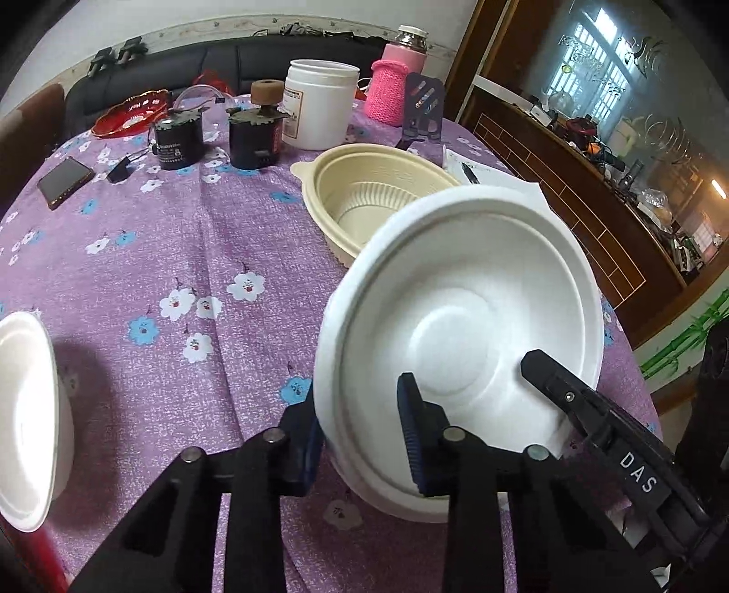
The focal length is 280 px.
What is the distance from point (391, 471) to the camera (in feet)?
0.321

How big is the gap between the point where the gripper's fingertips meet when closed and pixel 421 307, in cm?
4.5

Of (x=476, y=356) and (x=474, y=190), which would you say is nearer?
(x=474, y=190)

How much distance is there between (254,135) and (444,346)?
9.83 inches

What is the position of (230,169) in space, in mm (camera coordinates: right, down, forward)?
(-138, -142, 240)

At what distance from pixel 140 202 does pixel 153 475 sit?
236 millimetres

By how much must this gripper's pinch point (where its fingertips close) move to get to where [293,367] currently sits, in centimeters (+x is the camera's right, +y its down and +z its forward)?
(-3.9, -0.1, 2.0)

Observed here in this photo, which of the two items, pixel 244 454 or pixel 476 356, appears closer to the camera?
pixel 244 454

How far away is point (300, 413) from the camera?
3.54 inches

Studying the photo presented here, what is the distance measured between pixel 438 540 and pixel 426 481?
0.098m

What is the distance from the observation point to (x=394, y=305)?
11.9cm

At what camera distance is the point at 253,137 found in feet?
0.718

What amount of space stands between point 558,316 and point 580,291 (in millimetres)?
20

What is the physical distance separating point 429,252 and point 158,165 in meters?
0.324

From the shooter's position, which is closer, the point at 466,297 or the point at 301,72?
the point at 466,297

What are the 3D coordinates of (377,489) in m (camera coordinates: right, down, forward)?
(0.005, 0.068, 0.089)

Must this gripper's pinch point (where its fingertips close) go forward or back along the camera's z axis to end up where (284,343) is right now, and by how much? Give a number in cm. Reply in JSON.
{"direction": "forward", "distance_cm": 2.7}

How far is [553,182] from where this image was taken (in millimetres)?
731

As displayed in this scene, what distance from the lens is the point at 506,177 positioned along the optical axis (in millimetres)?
361

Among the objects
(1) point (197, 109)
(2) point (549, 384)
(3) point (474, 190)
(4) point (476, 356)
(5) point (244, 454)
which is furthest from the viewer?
(1) point (197, 109)

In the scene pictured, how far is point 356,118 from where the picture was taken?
37.9 cm

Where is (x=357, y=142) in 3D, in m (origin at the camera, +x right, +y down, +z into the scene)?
(-0.008, -0.218, 0.325)

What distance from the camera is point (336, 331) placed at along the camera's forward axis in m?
0.084

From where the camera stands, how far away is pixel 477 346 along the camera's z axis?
0.475 feet

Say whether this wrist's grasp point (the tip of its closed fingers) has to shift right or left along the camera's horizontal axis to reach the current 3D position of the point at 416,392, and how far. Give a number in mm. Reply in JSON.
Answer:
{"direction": "right", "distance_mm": 20}

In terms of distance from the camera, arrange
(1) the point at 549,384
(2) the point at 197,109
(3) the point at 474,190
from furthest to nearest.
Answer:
(2) the point at 197,109, (1) the point at 549,384, (3) the point at 474,190

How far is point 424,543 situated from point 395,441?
2.86 inches
